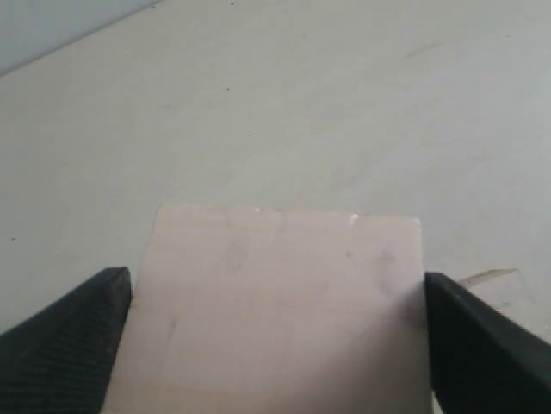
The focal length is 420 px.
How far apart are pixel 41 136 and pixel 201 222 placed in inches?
10.17

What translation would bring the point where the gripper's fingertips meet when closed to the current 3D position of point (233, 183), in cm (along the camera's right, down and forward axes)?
(-3.1, -3.5, 18.6)

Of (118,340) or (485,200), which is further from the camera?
(485,200)

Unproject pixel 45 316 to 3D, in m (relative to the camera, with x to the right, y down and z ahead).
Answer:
(-0.047, 0.026, 0.088)

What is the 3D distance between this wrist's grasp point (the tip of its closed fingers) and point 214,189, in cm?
19.3

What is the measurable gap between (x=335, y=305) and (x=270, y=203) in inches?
7.99

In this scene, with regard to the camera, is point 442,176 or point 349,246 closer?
point 349,246

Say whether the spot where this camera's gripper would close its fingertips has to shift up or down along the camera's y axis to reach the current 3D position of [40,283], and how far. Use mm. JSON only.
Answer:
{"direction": "down", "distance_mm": 33}

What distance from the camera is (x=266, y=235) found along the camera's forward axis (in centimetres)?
11.0

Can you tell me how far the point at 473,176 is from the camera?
30.5cm

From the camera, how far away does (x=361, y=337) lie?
0.320 ft

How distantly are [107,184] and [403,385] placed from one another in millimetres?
264

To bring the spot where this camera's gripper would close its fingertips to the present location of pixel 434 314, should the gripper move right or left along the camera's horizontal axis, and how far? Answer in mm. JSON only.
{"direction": "right", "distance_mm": 38}

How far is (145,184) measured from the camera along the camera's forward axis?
0.306m

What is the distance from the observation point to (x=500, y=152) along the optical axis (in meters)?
0.309

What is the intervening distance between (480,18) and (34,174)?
35.9 cm

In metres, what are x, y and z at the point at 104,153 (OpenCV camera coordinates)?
(-0.124, -0.025, 0.312)

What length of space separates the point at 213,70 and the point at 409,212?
18.1 centimetres

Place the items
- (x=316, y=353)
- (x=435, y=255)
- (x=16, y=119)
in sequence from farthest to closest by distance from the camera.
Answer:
(x=16, y=119), (x=435, y=255), (x=316, y=353)

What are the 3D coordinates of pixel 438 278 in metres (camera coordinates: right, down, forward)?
(0.043, 0.024, 0.112)

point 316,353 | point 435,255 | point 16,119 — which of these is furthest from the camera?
point 16,119

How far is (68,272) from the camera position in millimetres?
292

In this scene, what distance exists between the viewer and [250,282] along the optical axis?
0.339 feet

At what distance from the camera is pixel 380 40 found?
0.333 m

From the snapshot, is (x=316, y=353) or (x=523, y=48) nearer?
(x=316, y=353)

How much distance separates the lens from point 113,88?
32.5cm
